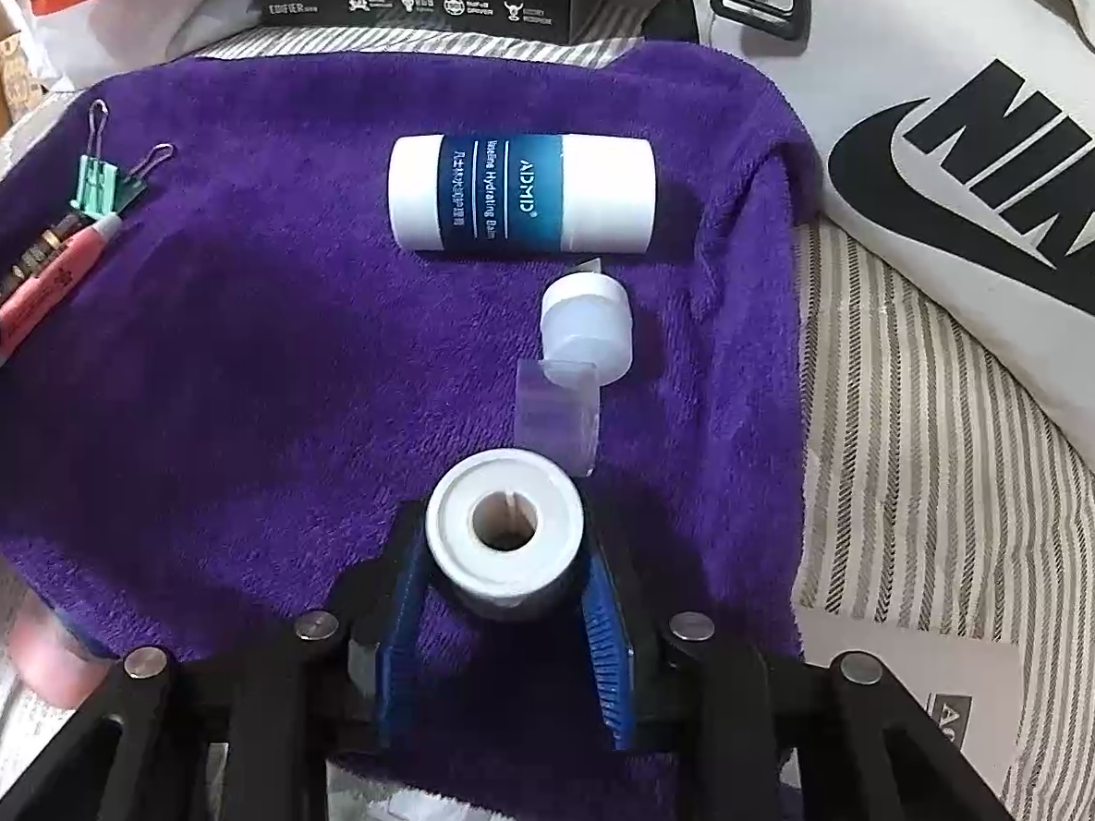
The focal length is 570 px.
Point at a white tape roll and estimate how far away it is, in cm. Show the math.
Pixel: (504, 518)
Endpoints: (445, 574), (569, 481)
Size in pixels = √((569 - 445)² + (574 - 481)²) = 155 px
Physical size ≈ 2.9 cm
Depth = focal length × physical size / size in pixels = 570 × 2.9 / 155 = 10.7 cm
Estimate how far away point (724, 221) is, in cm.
15.9
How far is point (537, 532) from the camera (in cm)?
9.9
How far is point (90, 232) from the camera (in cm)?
18.0
